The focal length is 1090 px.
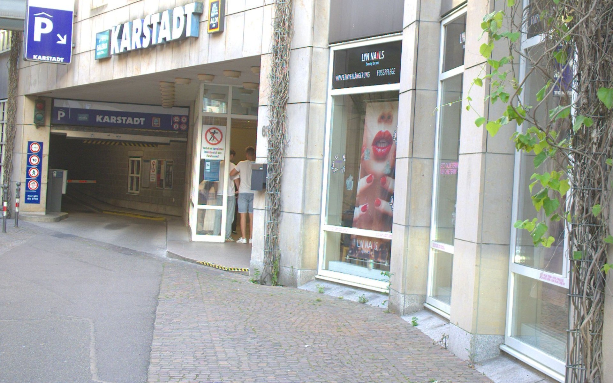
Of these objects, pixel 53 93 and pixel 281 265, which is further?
pixel 53 93

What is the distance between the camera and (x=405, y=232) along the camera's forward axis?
12332mm

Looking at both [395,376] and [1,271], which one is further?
[1,271]

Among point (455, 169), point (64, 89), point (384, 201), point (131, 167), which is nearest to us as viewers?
point (455, 169)

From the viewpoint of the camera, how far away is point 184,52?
18.9 m

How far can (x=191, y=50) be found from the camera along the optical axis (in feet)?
61.3

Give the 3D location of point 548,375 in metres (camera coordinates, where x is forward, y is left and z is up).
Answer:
(8.01, -1.78, -1.37)

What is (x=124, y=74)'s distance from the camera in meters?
21.8

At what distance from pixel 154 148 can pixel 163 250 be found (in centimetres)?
1484

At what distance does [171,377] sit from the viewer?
8.14 m

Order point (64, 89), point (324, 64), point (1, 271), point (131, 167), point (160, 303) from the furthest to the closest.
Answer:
point (131, 167) → point (64, 89) → point (1, 271) → point (324, 64) → point (160, 303)

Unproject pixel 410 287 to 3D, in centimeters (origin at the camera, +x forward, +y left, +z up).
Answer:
(1195, -116, -109)

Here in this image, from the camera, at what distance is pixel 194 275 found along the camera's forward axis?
16116mm

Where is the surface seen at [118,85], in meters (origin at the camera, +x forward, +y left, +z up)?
(23.24, 3.94, 2.17)

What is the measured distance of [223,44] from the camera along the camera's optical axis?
17.4m

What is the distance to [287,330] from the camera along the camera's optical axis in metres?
10.8

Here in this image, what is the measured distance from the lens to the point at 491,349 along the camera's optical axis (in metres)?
9.00

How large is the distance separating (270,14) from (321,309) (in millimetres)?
5234

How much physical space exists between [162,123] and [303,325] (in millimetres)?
18401

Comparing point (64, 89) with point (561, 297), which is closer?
point (561, 297)

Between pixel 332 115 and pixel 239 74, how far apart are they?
418 cm

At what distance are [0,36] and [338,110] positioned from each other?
20899mm

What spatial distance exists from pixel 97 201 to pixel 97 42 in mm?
15434
